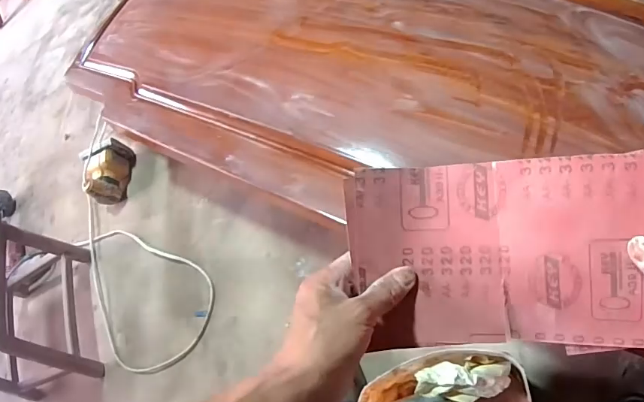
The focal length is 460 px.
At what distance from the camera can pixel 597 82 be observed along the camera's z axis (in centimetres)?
53.0

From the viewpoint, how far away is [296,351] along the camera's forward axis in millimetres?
292

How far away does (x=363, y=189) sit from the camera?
35.9cm

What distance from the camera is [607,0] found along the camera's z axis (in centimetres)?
59.9

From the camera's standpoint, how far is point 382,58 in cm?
65.3

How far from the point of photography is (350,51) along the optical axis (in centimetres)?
67.1

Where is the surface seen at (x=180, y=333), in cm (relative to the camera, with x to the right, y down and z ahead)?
(-28.8, 24.9, 85.8)

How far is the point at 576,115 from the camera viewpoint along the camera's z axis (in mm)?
524

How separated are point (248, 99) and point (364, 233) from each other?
423mm

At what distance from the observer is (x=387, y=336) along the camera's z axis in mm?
362

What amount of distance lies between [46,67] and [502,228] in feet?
5.511

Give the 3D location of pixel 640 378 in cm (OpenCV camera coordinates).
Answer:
(43.7, 25.2, 50.2)

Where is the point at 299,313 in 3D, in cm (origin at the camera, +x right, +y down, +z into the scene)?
(-1.7, 7.7, 31.7)

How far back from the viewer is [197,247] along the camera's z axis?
90.9 cm
